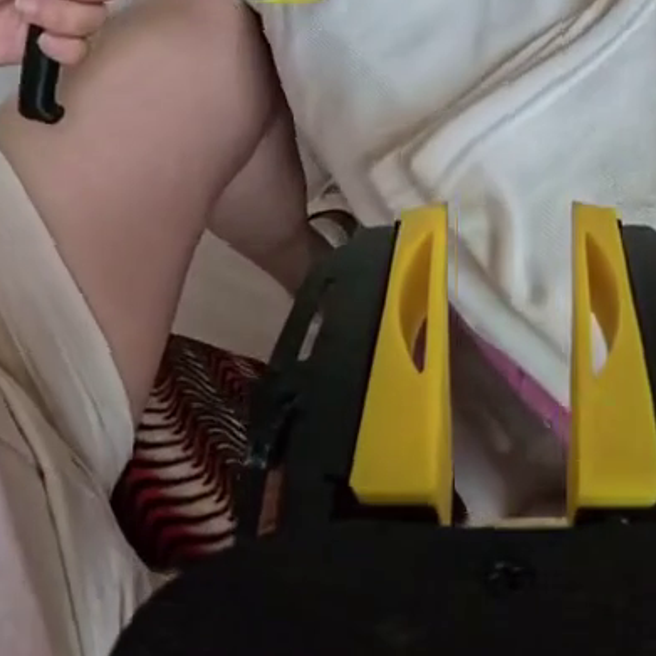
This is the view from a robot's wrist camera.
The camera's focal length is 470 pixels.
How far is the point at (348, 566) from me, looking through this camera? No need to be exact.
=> About 6 centimetres.
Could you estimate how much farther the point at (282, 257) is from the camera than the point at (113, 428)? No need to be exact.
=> About 38 centimetres.
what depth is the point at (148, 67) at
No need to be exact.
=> About 32 centimetres.
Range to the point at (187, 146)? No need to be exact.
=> About 36 centimetres.
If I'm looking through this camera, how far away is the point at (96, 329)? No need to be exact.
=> About 31 centimetres.
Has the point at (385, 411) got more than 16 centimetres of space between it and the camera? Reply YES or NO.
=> NO.
